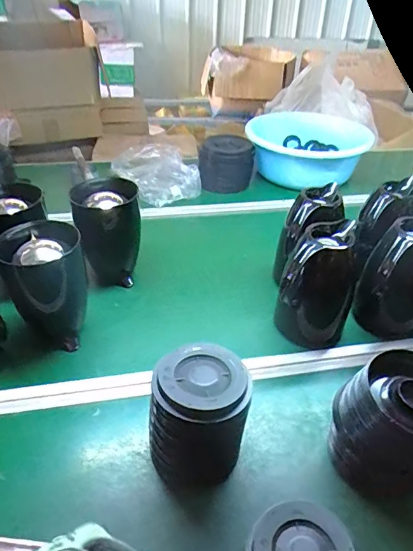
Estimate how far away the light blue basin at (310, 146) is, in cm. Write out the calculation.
Edge pixels: (247, 138), (375, 138)
Actual size ≈ 39.9 cm
Size in the image = 375 − 247 = 128 px
Focal length ≈ 420 px
Distance from the camera = focal length × actual size ÷ size in the image = 420 × 39.9 ÷ 128 = 130.9 cm
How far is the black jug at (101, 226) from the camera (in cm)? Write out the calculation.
Edge pixels: (101, 178), (112, 286)
Actual size ≈ 21.6 cm
Size in the image = √((112 − 101)² + (286 − 178)²) = 109 px
Distance from the camera = focal length × actual size ÷ size in the image = 420 × 21.6 ÷ 109 = 83.2 cm
